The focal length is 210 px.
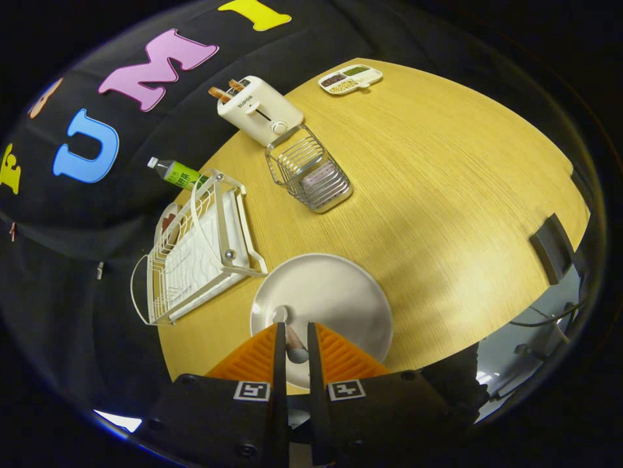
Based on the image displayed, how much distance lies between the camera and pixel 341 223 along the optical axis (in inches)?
10.91

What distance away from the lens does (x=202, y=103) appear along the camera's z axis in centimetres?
50.3

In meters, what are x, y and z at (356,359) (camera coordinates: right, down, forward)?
(0.025, 0.074, 0.091)

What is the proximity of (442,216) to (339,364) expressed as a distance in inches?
8.11

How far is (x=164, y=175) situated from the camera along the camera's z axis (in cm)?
41.3

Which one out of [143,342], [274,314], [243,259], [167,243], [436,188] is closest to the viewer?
[436,188]

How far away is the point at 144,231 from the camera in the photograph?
2.590ft

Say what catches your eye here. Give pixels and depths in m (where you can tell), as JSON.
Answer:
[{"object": "toaster", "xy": [259, 110], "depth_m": 0.328}, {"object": "dish rack", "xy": [202, 253], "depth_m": 0.440}, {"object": "basket", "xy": [308, 170], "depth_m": 0.215}, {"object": "plate", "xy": [331, 299], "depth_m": 0.245}, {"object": "spoon", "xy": [289, 333]}]

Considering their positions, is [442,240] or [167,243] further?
[167,243]

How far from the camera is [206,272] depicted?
1.345 ft

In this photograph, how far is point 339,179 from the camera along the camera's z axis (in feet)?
0.804

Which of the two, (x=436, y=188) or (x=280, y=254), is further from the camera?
(x=280, y=254)

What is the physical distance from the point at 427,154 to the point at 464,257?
6.38 inches

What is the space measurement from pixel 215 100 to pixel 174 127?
0.172 metres

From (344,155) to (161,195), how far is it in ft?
2.537

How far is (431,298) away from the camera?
0.613 feet

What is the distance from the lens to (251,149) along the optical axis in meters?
0.485

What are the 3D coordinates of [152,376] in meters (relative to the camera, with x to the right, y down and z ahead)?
(-0.677, 0.706, 0.503)
